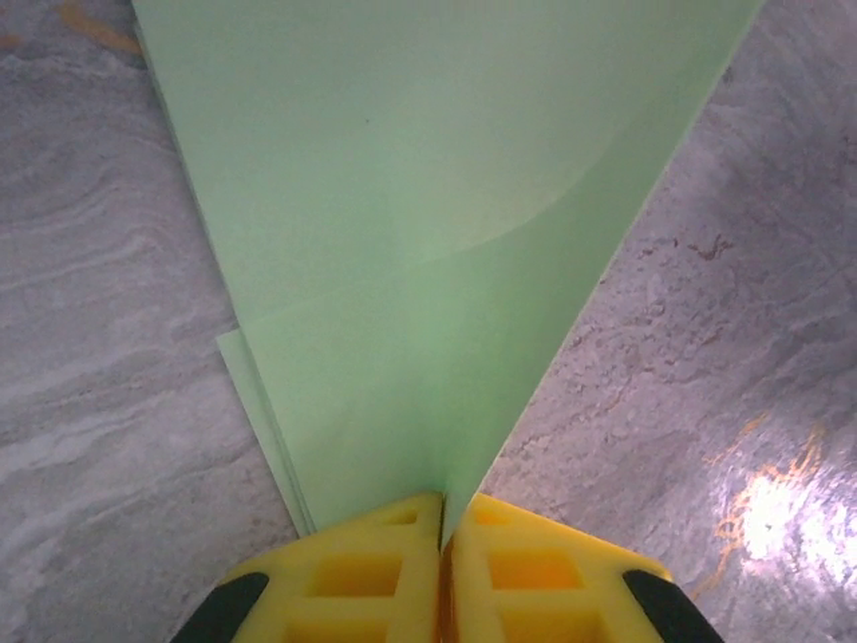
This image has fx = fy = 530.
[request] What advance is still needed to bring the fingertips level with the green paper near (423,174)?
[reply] about 2.8 centimetres
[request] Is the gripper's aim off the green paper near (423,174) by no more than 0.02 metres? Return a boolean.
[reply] false
